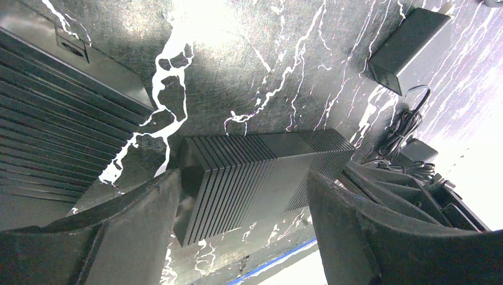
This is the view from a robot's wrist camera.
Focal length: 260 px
The distance separating the black adapter block at (407, 56) from the fingertips is 0.137 m.
The Euclidean distance from the gripper fingertips to the larger ribbed black housing at (245, 171) is 0.004 m.
